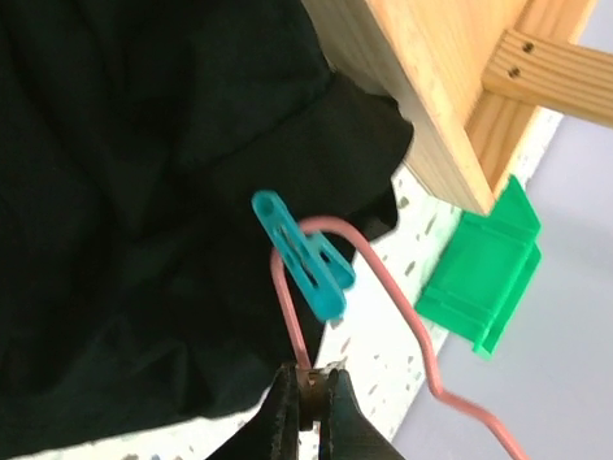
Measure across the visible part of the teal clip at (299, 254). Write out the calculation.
Real span ~ 1.7 cm
Edge pixels: (285, 263), (325, 239)
Apparent span = sqrt((325 - 285)**2 + (263 - 239)**2) = 47 px
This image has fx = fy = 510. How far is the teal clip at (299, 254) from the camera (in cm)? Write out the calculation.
Distance = focal length * real span / apparent span = 510 * 1.7 / 47 = 18.4 cm
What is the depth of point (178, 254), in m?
0.182
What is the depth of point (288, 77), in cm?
15.9
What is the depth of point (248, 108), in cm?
15.7
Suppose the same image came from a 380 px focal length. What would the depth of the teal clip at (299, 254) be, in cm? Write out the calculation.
Distance = focal length * real span / apparent span = 380 * 1.7 / 47 = 13.7 cm
